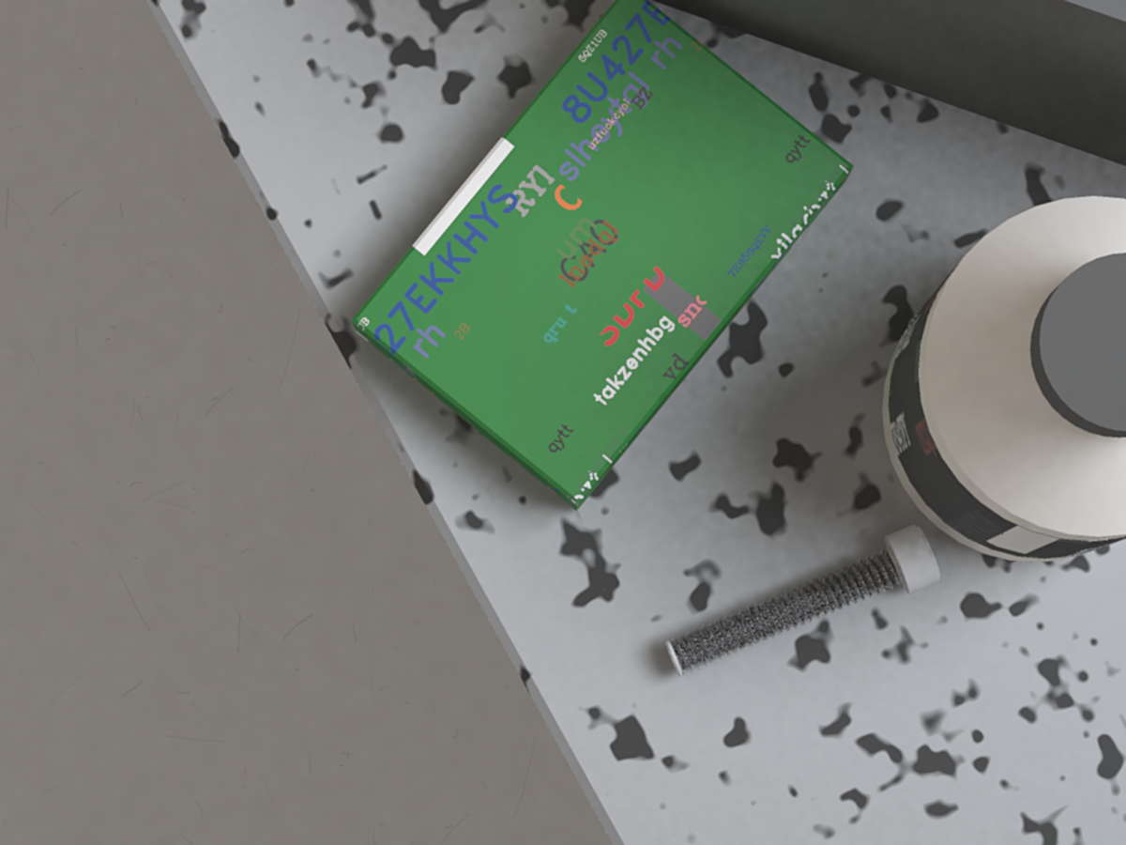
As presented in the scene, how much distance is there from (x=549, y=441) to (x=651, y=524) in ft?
0.110

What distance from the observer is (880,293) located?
2.520 feet

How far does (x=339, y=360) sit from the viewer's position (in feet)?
4.969

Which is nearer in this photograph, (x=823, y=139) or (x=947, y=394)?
(x=947, y=394)

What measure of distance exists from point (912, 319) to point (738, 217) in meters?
0.046

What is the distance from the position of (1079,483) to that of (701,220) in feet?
0.381

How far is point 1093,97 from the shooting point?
28.27 inches

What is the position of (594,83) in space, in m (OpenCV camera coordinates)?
(0.006, -0.066, 0.749)

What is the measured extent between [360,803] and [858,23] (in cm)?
81.6

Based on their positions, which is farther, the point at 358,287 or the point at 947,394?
the point at 358,287

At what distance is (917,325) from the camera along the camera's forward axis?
71.6cm

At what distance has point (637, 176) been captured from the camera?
0.748 metres

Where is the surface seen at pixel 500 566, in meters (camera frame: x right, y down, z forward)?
(-0.012, 0.029, 0.763)

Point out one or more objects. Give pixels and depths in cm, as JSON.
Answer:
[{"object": "bolt", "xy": [856, 581], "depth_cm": 75.4}]

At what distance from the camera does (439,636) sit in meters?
1.505

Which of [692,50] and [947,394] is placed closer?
[947,394]

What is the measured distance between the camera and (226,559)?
4.947 feet

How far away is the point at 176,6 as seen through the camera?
773 millimetres
